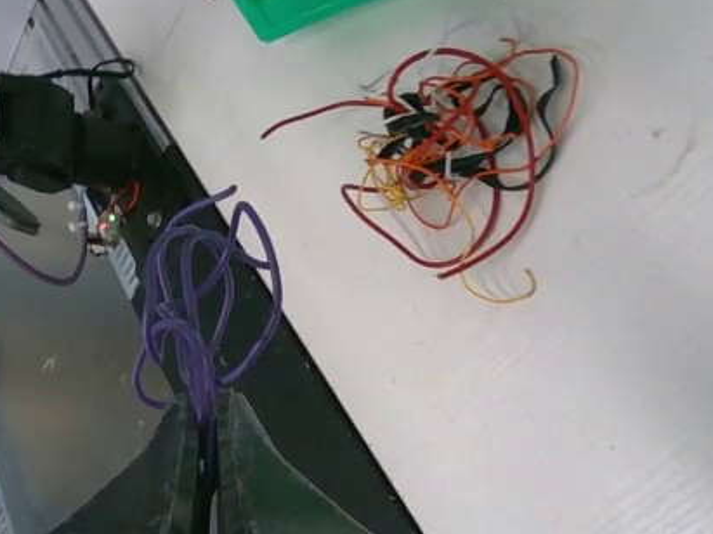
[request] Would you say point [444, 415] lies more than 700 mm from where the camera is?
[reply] nope
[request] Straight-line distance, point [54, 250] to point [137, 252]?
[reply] 162 mm
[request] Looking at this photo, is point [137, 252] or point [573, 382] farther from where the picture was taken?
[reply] point [137, 252]
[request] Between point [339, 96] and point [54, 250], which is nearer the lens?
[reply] point [339, 96]
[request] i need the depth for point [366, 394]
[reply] 474 mm
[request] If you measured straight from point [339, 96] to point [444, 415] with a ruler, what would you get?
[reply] 222 mm
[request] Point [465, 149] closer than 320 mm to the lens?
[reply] nope
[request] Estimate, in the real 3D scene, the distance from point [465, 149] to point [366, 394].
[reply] 157 mm
